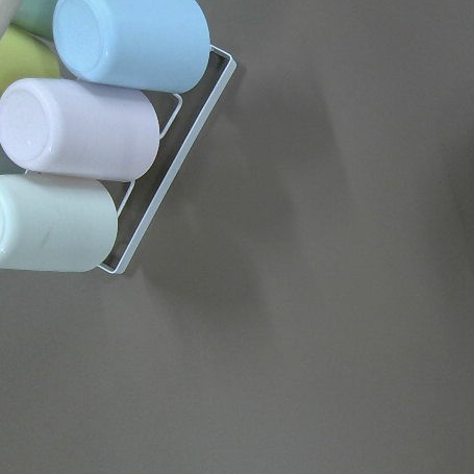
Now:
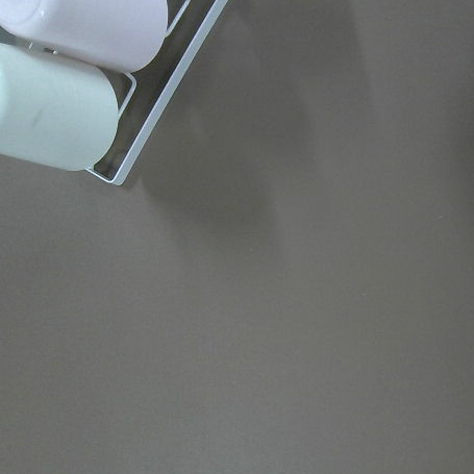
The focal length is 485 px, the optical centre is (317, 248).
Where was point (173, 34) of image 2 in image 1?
[168, 135]
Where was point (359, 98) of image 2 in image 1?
[338, 187]
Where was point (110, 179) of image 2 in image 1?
[113, 269]
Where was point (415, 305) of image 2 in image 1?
[397, 378]
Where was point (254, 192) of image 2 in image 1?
[245, 275]
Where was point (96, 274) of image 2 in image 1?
[101, 356]
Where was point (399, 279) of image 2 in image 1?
[381, 354]
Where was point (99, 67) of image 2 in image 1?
[99, 180]
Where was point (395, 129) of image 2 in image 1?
[371, 214]
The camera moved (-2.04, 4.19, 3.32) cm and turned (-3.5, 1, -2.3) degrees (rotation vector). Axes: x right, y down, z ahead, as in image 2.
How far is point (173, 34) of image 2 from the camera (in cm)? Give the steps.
Match in image 1: (168, 135)
Lens distortion: small
Corrected for the turn = (168, 135) rotated by (3.5, -1, 2.3) degrees = (161, 96)
Parallax in y = 96 - 34 = 62 px
Pixels from centre = 96 - 248 = -152 px
Depth = (focal length * move down - pixels from centre * move ahead) / parallax = (485 * 4.19 - (-152) * 3.32) / 62 = (2032.15 - (-504.64)) / 62 = 2536.79 / 62 = 40.9 cm
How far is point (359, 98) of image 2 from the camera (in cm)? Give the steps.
Match in image 1: (338, 187)
Lens distortion: small
Corrected for the turn = (338, 187) rotated by (3.5, -1, 2.3) degrees = (333, 157)
Parallax in y = 157 - 98 = 59 px
Pixels from centre = 157 - 248 = -91 px
Depth = (focal length * move down - pixels from centre * move ahead) / parallax = (485 * 4.19 - (-91) * 3.32) / 59 = (2032.15 - (-302.12)) / 59 = 2334.27 / 59 = 39.6 cm
